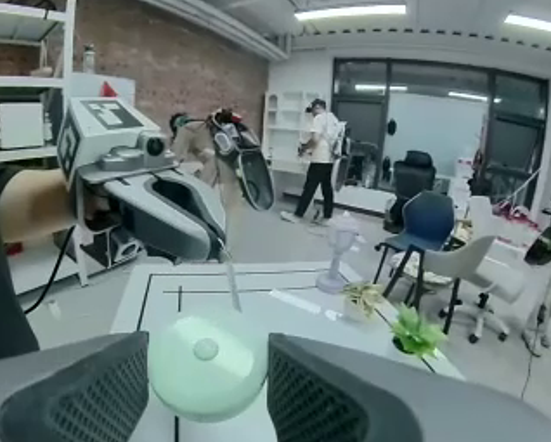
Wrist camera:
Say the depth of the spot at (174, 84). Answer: 2.69 m
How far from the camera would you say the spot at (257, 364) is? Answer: 0.10 m
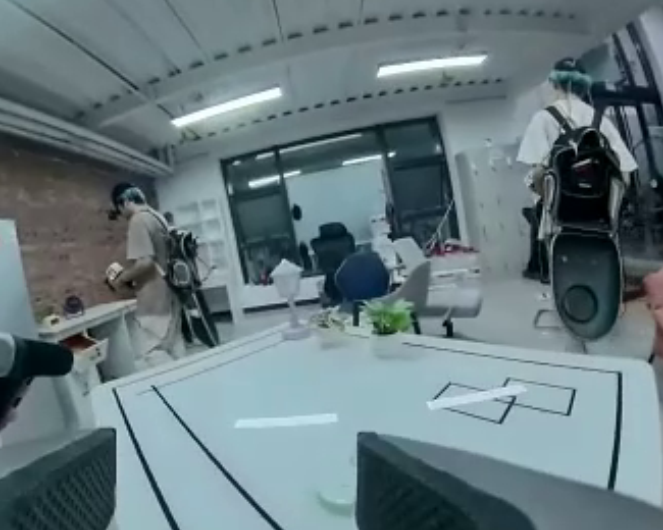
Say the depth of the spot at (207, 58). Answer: 2.52 m
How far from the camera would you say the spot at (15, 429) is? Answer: 0.97 m
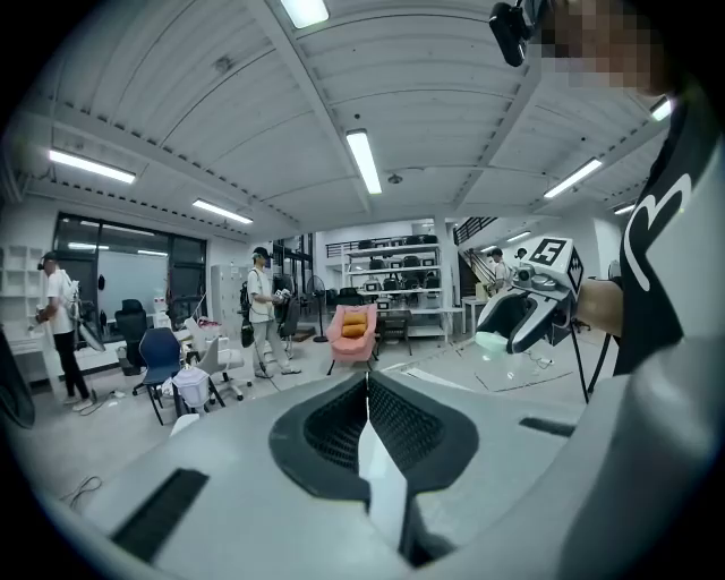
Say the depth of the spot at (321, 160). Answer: 2.05 m
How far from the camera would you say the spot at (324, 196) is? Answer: 3.07 m
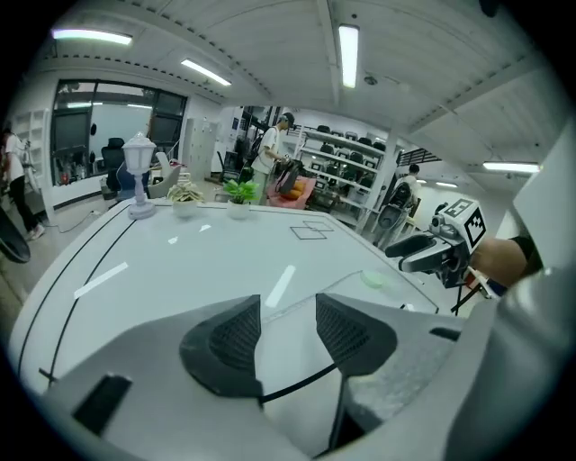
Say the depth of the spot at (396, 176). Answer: 6.35 m
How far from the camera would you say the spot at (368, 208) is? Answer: 2.76 m
